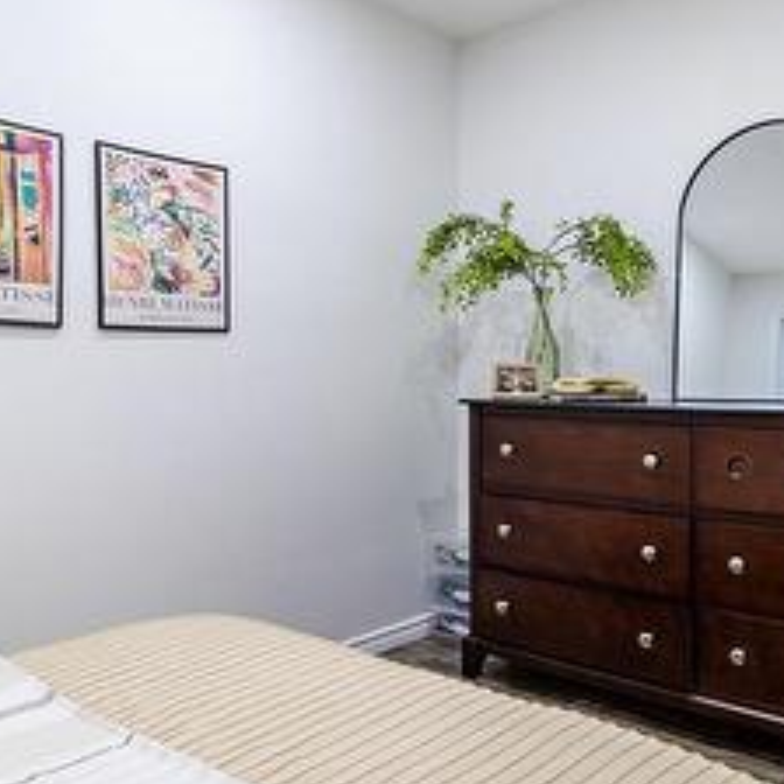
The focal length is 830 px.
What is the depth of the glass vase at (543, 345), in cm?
310.0
